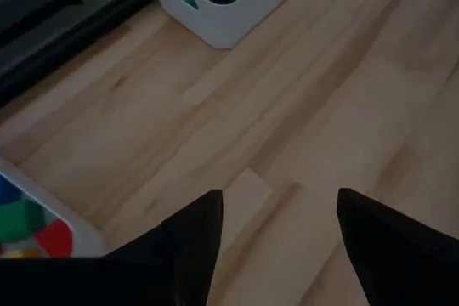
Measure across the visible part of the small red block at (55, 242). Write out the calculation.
Actual size: about 2.4 cm
Opposite edges: (45, 251), (70, 232)
Apparent size = sqrt((70 - 45)^2 + (251 - 232)^2) = 31 px
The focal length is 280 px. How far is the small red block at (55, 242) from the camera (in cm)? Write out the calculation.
Distance from the camera = focal length * actual size / apparent size = 280 * 2.4 / 31 = 21.7 cm
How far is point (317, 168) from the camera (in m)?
0.34
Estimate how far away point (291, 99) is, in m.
0.36
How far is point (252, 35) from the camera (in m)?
0.39
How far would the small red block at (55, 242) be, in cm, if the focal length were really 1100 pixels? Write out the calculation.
Distance from the camera = focal length * actual size / apparent size = 1100 * 2.4 / 31 = 85.2 cm
